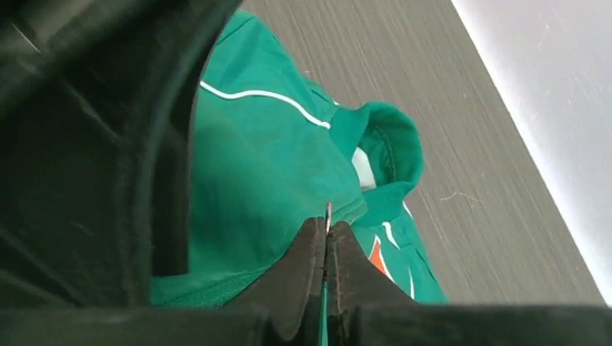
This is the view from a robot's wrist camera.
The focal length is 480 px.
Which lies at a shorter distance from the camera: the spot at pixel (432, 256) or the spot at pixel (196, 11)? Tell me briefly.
The spot at pixel (196, 11) is nearer.
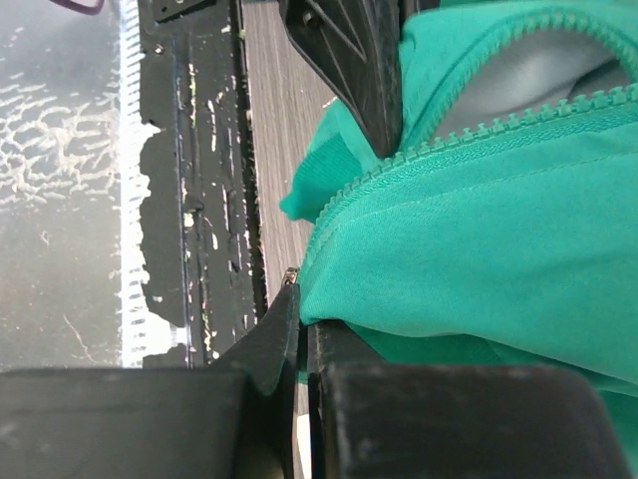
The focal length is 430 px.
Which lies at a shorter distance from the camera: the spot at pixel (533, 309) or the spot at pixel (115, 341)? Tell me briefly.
The spot at pixel (533, 309) is nearer.
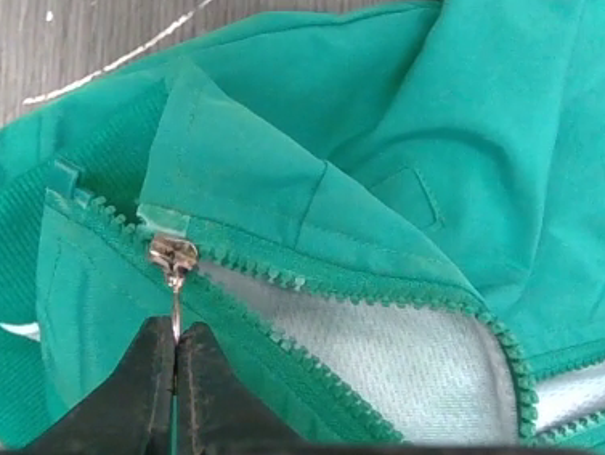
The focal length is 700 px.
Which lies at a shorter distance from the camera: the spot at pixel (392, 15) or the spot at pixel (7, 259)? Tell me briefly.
The spot at pixel (7, 259) is nearer.
